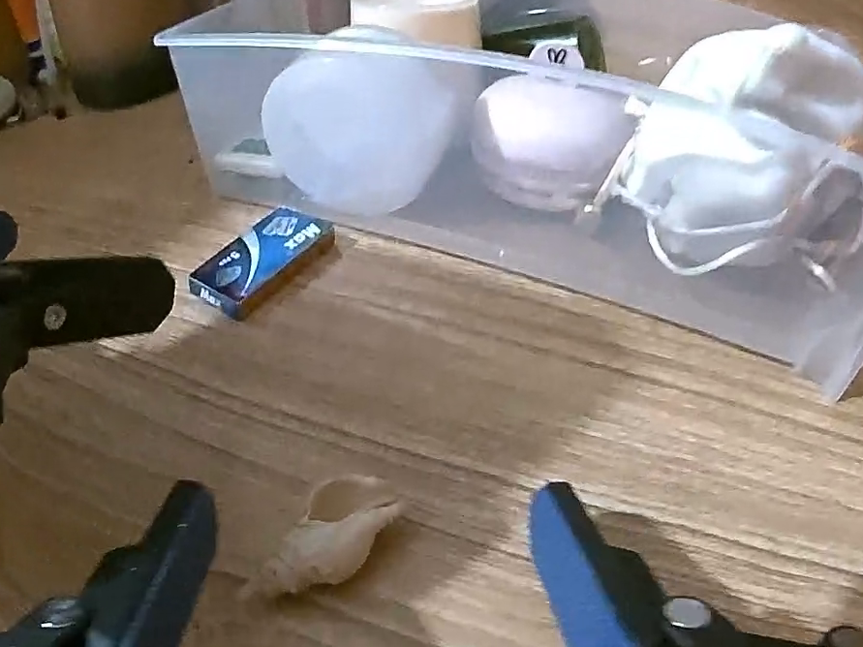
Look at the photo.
A gripper closing on the pale seashell needs an opening of about 0.016 m.
The real-world distance between the blue Max box at (262,263) and the white cloth pouch at (746,138) is approximately 0.151 m.
In the depth comparison of the pale seashell and the pink round case, the closer one is the pale seashell.
Checking the blue Max box against the white cloth pouch, the one with less depth is the white cloth pouch.
